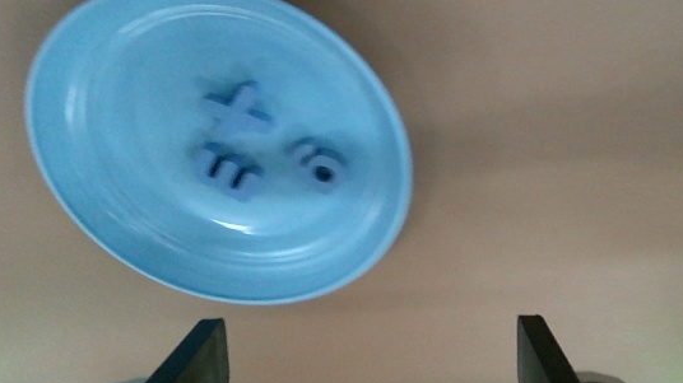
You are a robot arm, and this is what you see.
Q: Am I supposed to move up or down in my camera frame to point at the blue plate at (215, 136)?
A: up
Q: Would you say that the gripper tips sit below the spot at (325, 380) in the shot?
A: no
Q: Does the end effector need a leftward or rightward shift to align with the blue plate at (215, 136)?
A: left
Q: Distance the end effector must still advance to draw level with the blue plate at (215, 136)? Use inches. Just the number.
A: 4.4
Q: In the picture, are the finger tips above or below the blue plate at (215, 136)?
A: below
